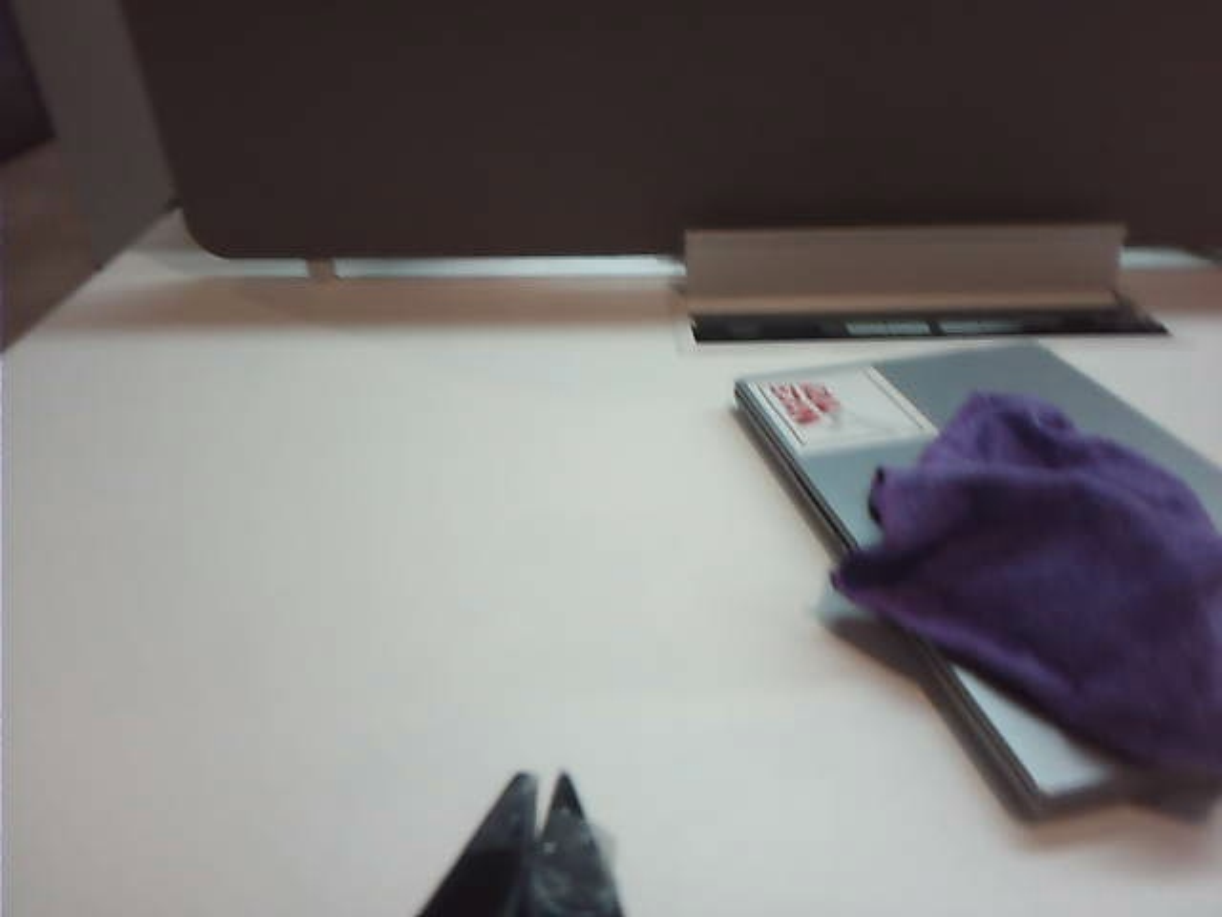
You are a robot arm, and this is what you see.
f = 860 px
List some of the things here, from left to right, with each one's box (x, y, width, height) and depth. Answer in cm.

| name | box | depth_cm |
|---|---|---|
| dark desk divider panel | [124, 0, 1098, 256] | 68.1 |
| gray book | [735, 344, 487, 472] | 52.4 |
| purple cloth | [832, 394, 390, 382] | 36.0 |

